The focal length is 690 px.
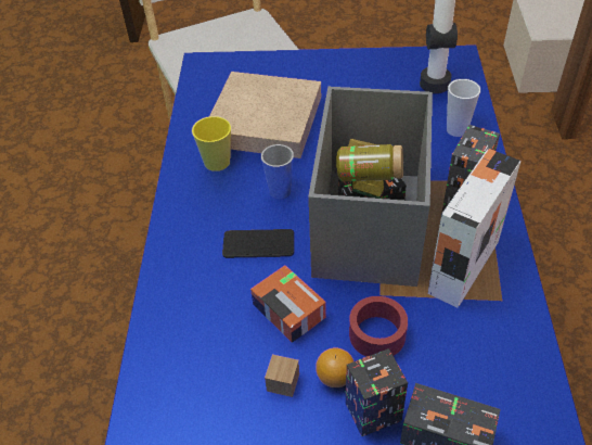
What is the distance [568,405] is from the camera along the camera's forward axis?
1.12 m

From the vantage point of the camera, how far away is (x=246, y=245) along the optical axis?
1.37 meters

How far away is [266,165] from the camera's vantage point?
139.0cm

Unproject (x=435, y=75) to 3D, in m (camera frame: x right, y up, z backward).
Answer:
(0.331, 0.348, -1.653)

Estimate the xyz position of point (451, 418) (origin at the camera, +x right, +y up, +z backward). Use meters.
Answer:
(0.234, -0.294, -1.038)

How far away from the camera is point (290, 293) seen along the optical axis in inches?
48.68

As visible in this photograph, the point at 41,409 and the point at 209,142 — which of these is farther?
the point at 41,409

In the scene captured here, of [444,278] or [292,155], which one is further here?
[292,155]

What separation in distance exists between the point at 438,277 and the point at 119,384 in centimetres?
58.6

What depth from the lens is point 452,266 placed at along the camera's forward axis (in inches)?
46.93

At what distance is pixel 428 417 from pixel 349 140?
2.024 feet

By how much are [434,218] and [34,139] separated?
191.6 cm

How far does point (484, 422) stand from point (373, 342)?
0.22m

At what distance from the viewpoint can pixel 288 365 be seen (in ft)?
3.75

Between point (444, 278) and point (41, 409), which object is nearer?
point (444, 278)

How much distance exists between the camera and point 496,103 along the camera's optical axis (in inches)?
110.15

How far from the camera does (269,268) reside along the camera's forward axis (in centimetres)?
133.9
